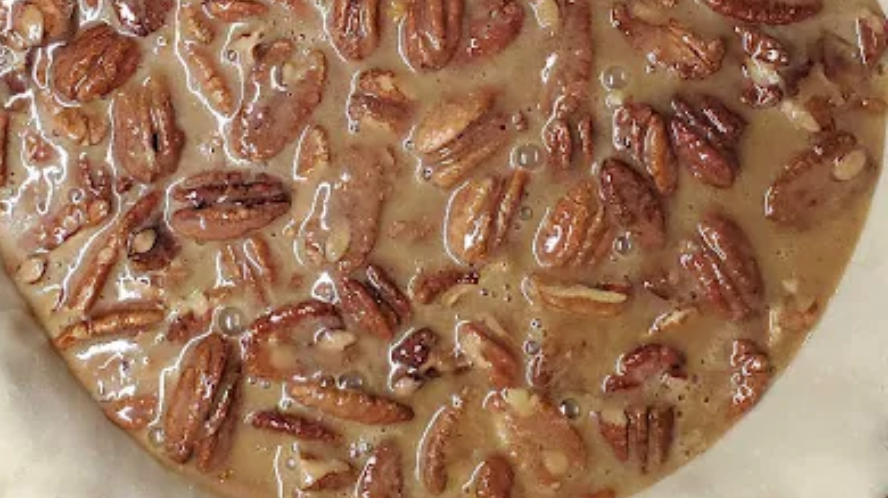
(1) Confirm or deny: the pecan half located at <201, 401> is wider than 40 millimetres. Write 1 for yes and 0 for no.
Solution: 0
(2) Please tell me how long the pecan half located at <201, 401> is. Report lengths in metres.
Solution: It comes to about 0.032 metres.
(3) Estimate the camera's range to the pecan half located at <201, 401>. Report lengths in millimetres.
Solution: The camera is 529 millimetres from the pecan half located at <201, 401>.
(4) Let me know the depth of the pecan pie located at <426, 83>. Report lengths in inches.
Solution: Estimated at 20.9 inches.
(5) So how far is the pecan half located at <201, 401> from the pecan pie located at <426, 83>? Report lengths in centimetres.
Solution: I get 9.1 centimetres.
